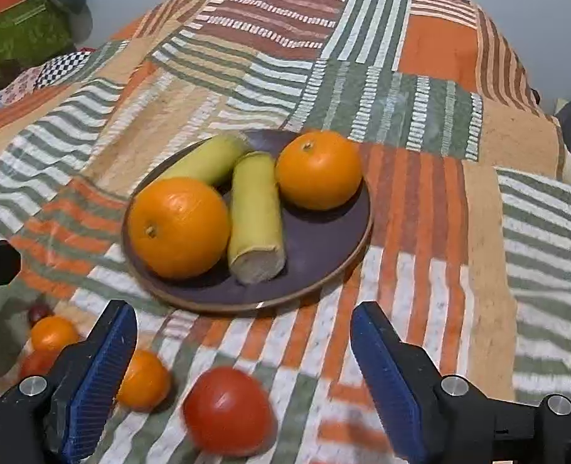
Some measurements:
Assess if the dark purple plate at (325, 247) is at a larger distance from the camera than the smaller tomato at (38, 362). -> Yes.
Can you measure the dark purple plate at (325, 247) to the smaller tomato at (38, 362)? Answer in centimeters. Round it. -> The distance is about 19 cm.
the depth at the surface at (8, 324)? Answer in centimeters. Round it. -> Estimated at 22 cm.
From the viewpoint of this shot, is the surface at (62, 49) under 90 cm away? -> No.
